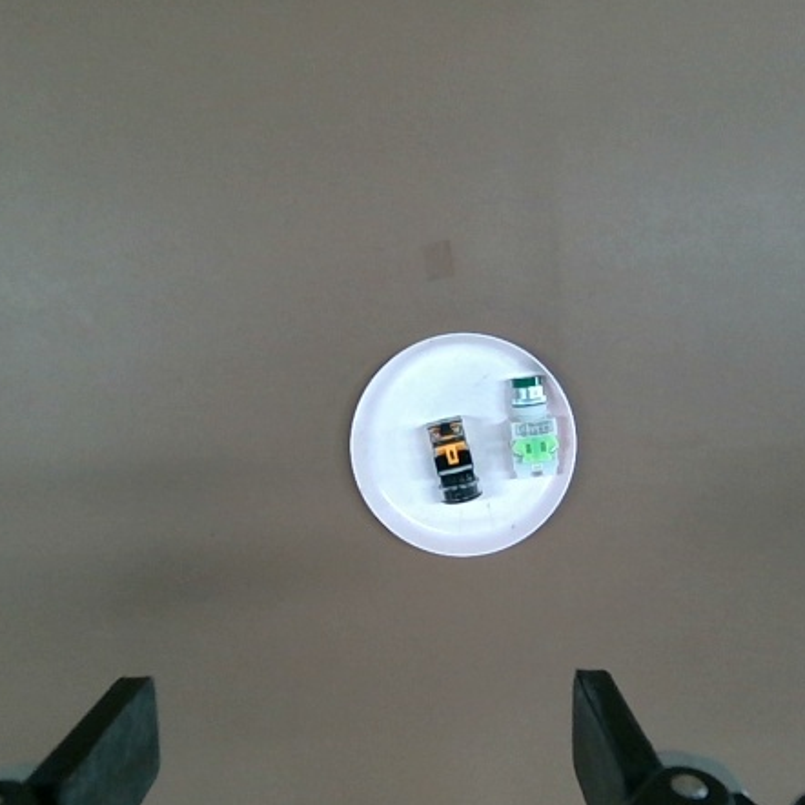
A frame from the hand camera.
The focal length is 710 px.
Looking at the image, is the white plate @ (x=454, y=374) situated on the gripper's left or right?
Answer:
right
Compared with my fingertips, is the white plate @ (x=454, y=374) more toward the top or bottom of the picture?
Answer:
top
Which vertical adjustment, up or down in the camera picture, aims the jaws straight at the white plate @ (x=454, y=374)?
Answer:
up
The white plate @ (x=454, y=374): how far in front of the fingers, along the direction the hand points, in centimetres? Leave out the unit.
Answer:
42.8
